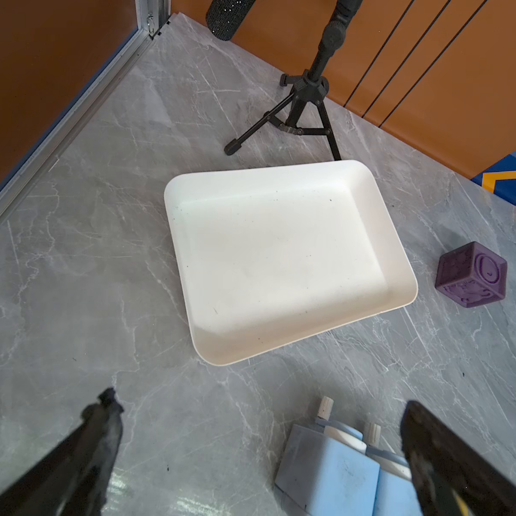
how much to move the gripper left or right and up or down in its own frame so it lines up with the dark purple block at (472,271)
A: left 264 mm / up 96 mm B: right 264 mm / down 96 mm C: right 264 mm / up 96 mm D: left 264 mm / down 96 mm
B
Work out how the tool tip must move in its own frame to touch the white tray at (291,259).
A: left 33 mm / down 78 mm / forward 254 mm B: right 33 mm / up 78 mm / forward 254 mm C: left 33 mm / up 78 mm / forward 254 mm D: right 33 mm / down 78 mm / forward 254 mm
D
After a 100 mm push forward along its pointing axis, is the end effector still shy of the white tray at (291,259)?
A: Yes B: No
A
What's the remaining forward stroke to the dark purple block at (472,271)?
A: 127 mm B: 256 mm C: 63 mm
B
